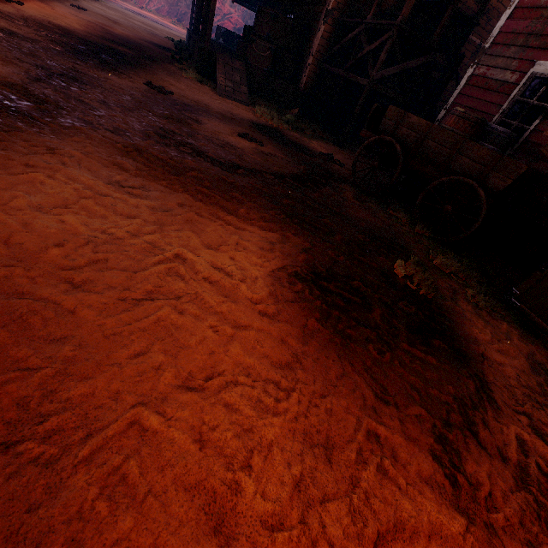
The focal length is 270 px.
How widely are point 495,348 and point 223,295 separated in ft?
10.1

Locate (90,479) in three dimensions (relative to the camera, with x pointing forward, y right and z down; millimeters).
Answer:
(1146, -769, 858)

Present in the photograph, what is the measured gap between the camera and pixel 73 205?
243 centimetres

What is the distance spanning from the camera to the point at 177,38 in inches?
824

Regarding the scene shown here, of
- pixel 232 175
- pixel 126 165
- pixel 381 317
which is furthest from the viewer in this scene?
pixel 232 175

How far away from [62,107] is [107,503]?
496 cm

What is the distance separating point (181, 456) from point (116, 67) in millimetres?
9170

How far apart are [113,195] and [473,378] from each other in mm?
3872

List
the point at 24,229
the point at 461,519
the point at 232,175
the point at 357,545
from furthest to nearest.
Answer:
1. the point at 232,175
2. the point at 24,229
3. the point at 461,519
4. the point at 357,545

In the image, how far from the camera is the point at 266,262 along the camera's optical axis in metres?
2.77

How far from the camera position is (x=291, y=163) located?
5887mm

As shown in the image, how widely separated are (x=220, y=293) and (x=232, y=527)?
1.44 m

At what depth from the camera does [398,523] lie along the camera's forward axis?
143 centimetres

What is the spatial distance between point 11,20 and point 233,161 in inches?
307

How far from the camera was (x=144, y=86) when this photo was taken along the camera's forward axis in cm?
652

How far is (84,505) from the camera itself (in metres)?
1.09

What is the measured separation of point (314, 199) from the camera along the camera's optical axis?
4.66 metres

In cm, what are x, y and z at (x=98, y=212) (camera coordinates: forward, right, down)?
(247, -159, -55)

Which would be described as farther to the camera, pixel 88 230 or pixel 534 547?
pixel 88 230

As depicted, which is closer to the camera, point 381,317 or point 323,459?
point 323,459

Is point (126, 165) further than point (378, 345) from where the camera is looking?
Yes

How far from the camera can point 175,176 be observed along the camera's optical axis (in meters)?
3.49

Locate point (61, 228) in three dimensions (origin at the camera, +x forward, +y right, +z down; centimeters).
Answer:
(216, -168, -36)
